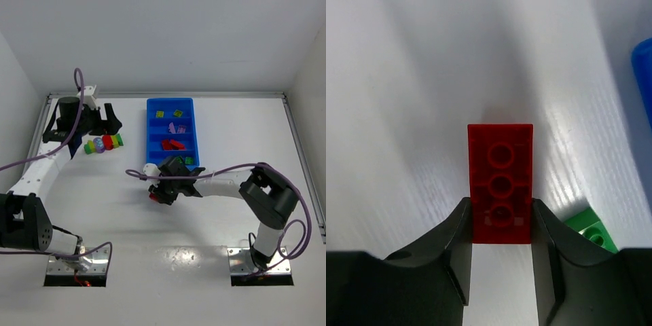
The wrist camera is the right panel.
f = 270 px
- How far into the scene is the red brick near (x=500, y=184), counting from the camera?
- around 138mm
- How far into the scene is the small green brick near (x=591, y=229), counting from the camera?
- around 140mm
- How far into the scene is pixel (x=402, y=18), counting from the camera?
- around 143mm
- How far into the scene is pixel (x=563, y=183), counting from the camera?
- around 154mm
